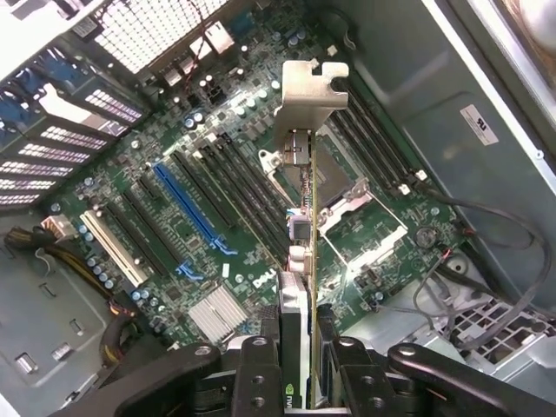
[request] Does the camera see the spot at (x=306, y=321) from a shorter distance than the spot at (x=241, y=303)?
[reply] Yep.
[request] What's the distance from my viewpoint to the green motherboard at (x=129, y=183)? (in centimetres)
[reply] 33.1 cm.
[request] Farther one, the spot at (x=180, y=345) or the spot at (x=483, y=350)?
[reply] The spot at (x=180, y=345).
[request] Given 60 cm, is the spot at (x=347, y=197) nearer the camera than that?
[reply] Yep.
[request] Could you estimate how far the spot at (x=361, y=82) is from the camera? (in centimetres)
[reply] 32.8 cm.
